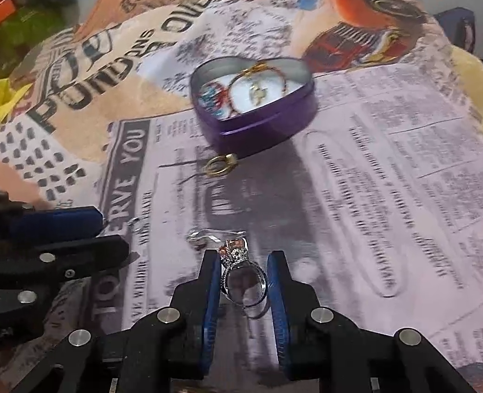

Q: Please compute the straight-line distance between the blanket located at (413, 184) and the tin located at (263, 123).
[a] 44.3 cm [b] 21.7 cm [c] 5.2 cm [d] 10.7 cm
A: [d] 10.7 cm
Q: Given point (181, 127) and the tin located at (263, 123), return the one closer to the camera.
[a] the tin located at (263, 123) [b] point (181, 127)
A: [a] the tin located at (263, 123)
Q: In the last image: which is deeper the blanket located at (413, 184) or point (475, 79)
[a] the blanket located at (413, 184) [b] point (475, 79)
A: [b] point (475, 79)
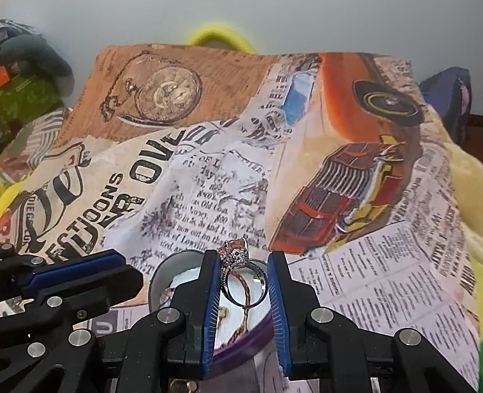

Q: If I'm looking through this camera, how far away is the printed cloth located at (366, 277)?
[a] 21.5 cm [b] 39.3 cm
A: [a] 21.5 cm
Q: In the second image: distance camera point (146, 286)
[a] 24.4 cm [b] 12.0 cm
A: [a] 24.4 cm
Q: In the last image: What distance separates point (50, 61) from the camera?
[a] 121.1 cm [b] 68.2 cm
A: [a] 121.1 cm
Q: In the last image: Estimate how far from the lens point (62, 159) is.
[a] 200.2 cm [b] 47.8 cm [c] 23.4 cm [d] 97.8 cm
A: [b] 47.8 cm
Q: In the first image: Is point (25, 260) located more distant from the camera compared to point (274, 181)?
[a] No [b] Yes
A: [a] No
